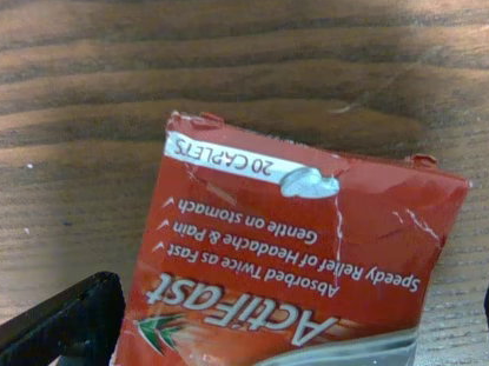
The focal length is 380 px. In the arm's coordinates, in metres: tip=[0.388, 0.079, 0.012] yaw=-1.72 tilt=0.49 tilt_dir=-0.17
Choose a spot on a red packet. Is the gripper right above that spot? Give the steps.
Red packet: pixel (297, 231)
Spot straight below the gripper: (292, 290)
Offset right in the image ≈ 0.001 m
Offset up in the image ≈ 0.017 m
Image right, in the arm's axes = (cos(yaw), sin(yaw)) = (cos(-1.72), sin(-1.72)) = (-0.149, -0.989)
Image up, in the arm's axes = (-sin(yaw), cos(yaw)) = (0.989, -0.149)
Move = offset right × image right + offset up × image up = 0.001 × (-0.149, -0.989) + 0.017 × (0.989, -0.149) = (0.017, -0.004) m
Target = tip + move = (0.388, 0.079) + (0.017, -0.004) = (0.405, 0.075) m
Distance to move = √(0.017² + (-0.004)²) = 0.017 m
Lined up (within 0.02 m)? 0.017 < 0.02, so yes
